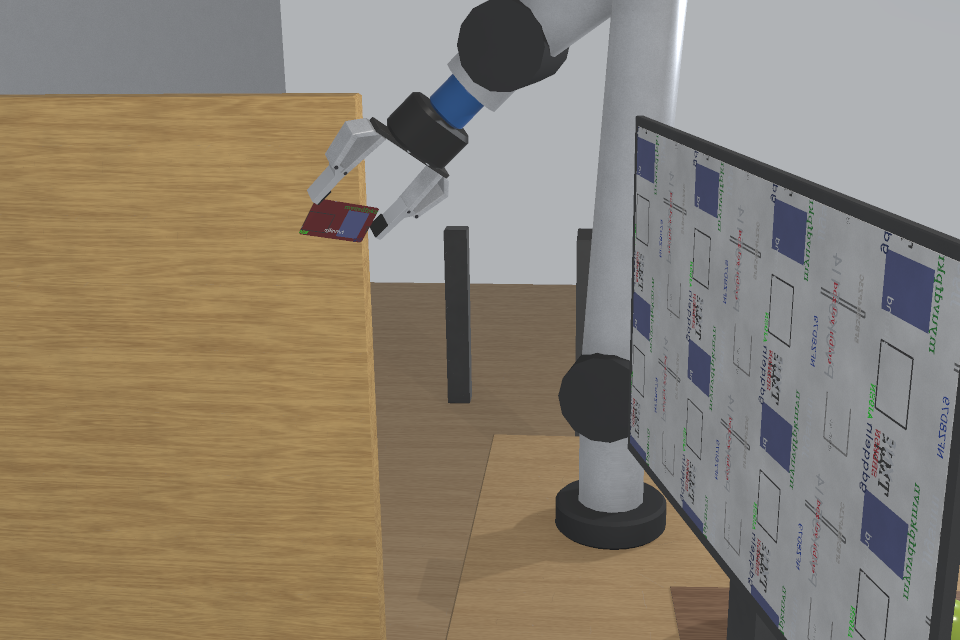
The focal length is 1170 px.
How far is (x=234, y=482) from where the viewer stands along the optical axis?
1.963 metres

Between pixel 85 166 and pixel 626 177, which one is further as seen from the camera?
pixel 85 166

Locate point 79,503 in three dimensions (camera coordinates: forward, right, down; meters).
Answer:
(2.006, -0.689, 0.316)

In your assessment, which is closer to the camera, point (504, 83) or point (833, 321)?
point (833, 321)

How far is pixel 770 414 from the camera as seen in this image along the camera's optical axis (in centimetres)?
87.0

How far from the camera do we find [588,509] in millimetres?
1342

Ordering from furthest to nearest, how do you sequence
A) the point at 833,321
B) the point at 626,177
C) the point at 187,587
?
the point at 187,587 → the point at 626,177 → the point at 833,321

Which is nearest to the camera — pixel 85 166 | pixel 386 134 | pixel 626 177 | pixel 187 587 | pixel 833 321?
pixel 833 321

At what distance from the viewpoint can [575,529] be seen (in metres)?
1.330

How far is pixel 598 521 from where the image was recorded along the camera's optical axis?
1.314m

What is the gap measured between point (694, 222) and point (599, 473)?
42.0 cm

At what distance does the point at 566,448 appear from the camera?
5.233 ft

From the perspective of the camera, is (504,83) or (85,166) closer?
(504,83)

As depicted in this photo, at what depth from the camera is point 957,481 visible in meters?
0.637

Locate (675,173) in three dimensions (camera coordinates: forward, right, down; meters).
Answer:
(1.032, 0.173, -0.130)

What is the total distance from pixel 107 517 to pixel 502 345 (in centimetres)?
291.8

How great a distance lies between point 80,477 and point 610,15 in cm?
126.5

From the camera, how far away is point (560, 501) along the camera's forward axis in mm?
1362

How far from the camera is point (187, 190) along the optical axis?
181.8 centimetres

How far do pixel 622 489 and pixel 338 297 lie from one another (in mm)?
686

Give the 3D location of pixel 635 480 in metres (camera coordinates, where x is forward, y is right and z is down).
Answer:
(1.331, 0.178, 0.183)

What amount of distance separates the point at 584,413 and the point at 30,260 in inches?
41.19

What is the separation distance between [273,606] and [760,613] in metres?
1.281
